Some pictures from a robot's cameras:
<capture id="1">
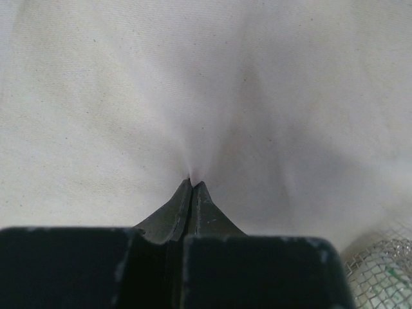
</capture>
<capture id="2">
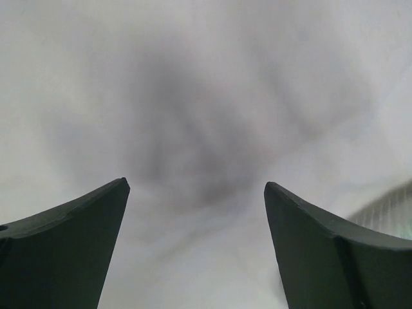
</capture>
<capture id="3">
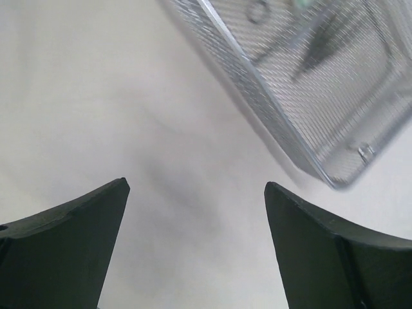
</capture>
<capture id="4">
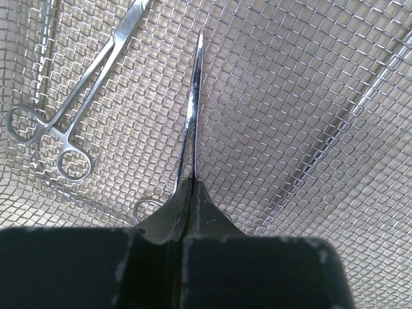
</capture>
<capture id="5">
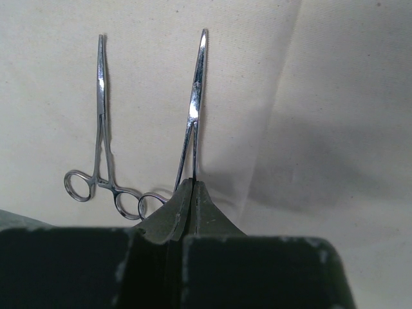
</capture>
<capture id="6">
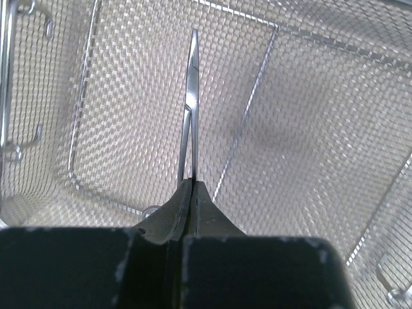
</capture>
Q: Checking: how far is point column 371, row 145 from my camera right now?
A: Its depth is about 224 mm.
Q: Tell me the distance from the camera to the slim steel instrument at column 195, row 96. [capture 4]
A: That's 133 mm.
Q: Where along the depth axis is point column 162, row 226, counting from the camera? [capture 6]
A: Maybe 80 mm.
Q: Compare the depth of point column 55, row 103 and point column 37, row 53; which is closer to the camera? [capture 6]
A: It's point column 37, row 53.
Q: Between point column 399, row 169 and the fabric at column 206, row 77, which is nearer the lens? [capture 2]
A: That's the fabric at column 206, row 77.
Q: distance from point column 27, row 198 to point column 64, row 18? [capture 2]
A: It's about 139 mm.
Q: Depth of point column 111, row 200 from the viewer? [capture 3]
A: 126 mm, roughly.
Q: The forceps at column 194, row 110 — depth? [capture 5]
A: Close to 135 mm.
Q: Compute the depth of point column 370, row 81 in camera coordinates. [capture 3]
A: Approximately 362 mm.
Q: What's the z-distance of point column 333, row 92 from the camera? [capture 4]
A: Close to 123 mm.
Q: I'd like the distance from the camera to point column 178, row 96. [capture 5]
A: Its depth is about 135 mm.
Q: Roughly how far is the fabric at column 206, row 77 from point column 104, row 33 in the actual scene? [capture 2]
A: 75 mm
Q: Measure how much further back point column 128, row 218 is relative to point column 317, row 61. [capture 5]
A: by 81 mm
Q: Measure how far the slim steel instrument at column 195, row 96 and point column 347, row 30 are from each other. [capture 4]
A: approx 76 mm
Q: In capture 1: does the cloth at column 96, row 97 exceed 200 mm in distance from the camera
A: no
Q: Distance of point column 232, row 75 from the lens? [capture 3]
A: I'd estimate 286 mm.
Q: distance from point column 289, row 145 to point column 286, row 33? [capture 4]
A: ~57 mm
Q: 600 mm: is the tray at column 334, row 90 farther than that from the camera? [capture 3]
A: no
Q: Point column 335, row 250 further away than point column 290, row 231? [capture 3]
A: no
